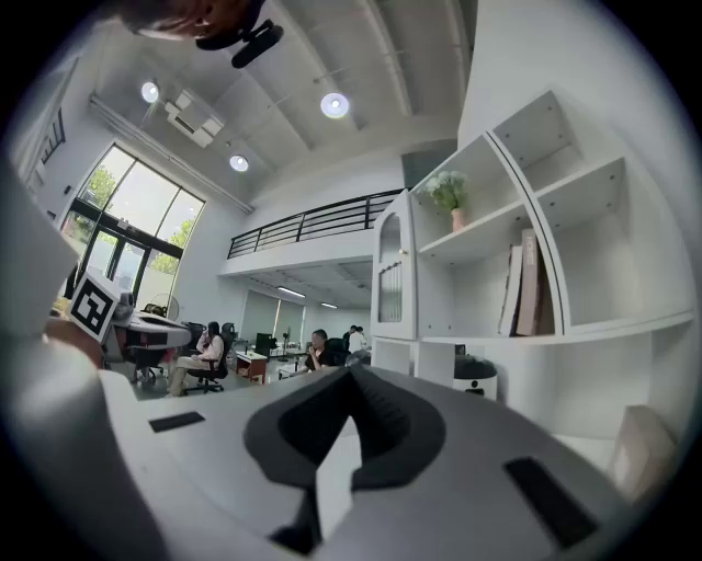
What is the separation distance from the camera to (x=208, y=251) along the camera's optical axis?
12.910ft

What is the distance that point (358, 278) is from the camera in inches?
158.35

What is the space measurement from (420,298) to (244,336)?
6.20 m

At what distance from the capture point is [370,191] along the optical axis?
2.99 meters

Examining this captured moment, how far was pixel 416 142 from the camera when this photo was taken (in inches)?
108.01

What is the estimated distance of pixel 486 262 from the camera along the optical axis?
540mm

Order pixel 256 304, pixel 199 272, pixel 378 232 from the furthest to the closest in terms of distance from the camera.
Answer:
pixel 256 304, pixel 199 272, pixel 378 232

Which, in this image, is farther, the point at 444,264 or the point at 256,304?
the point at 256,304

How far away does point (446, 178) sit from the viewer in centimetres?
48.8

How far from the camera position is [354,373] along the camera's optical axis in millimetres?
100

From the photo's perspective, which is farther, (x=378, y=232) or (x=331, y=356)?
(x=331, y=356)

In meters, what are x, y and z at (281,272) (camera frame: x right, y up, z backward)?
(-1.843, 0.306, -4.092)

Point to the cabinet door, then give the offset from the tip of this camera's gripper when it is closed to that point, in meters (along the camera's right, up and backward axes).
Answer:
(395, 279), offset (0.189, 0.070, -0.578)

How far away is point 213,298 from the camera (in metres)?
4.13

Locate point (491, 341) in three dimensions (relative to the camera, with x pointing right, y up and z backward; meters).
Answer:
(0.329, -0.135, -0.309)

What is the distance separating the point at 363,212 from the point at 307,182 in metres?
2.04

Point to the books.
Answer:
(525,284)

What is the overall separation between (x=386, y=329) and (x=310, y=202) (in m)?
3.66

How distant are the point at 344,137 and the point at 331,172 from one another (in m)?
1.32
